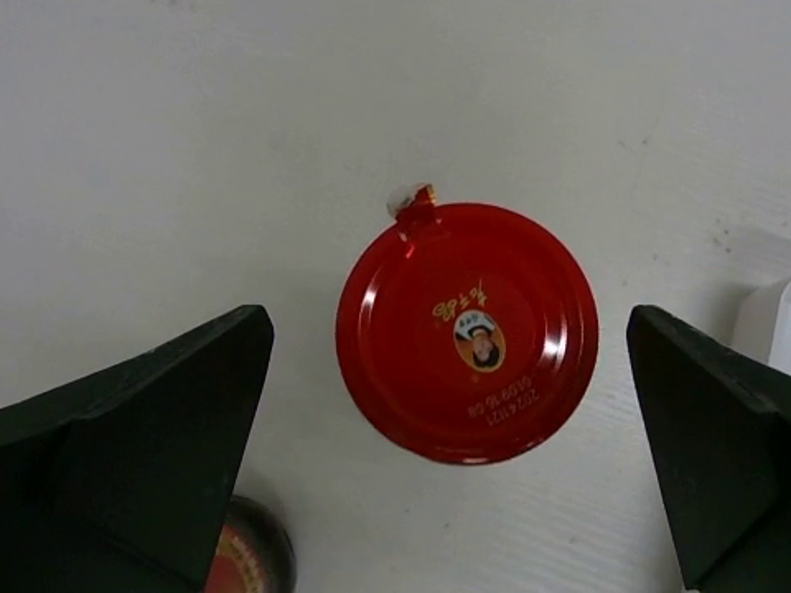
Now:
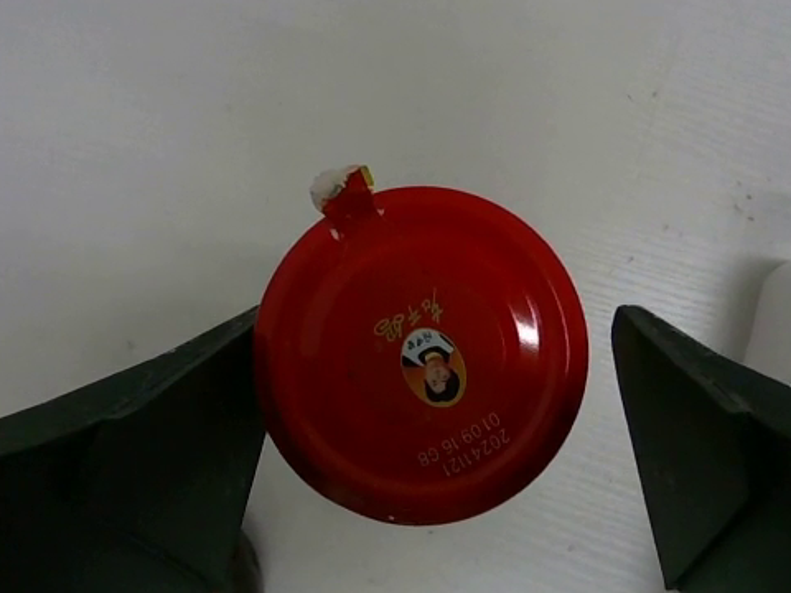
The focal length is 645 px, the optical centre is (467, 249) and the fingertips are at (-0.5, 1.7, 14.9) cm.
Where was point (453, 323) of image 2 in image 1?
[495, 308]
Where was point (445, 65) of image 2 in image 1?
[467, 112]
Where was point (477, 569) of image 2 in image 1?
[487, 557]
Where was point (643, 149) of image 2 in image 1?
[634, 188]
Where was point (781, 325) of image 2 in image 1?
[755, 342]
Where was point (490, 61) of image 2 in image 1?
[505, 111]
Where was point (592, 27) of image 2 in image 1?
[593, 84]
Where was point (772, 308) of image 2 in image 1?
[746, 328]
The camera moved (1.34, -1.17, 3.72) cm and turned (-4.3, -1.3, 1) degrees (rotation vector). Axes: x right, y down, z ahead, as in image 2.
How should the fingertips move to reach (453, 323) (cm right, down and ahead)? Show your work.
Same point in image 1: (495, 308)
Lens distortion: small
Without the rotation = (495, 308) rotated by (4.3, 1.3, -1) degrees = (510, 259)
Parallax in y = 259 - 323 = -64 px
Pixels from centre = 259 - 249 = 10 px
Depth = (focal length * move down - pixels from centre * move ahead) / parallax = (645 * (-1.17) - 10 * 3.72) / (-64) = (-754.65 - 37.2) / (-64) = -791.85 / (-64) = 12.4 cm
Right of the camera = (x - centre x) * depth / focal length = (453 - 467) * 12.4 / 645 = -0.3 cm
Down from the camera = (y - centre y) * depth / focal length = (323 - 249) * 12.4 / 645 = 1.4 cm
From the fingertips = (right, down, depth) - fingertips = (-0.3, 1.4, 12.4) - (-0.5, 1.7, 14.9) = (0.2, -0.3, -2.5) cm
Between the fingers? no
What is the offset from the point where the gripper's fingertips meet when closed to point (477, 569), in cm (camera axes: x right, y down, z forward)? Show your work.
Same point in image 1: (487, 557)
Lens distortion: small
Without the rotation = (487, 557) rotated by (4.3, 1.3, -1) degrees = (506, 499)
Parallax in y = 499 - 569 = -70 px
Pixels from centre = 499 - 249 = 250 px
Depth = (focal length * move down - pixels from centre * move ahead) / parallax = (645 * (-1.17) - 250 * 3.72) / (-70) = (-754.65 - 930) / (-70) = -1684.65 / (-70) = 24.1 cm
Right of the camera = (x - centre x) * depth / focal length = (477 - 467) * 24.1 / 645 = 0.4 cm
Down from the camera = (y - centre y) * depth / focal length = (569 - 249) * 24.1 / 645 = 12.0 cm
From the fingertips = (right, down, depth) - fingertips = (0.4, 12.0, 24.1) - (-0.5, 1.7, 14.9) = (0.9, 10.3, 9.2) cm
Between the fingers? no
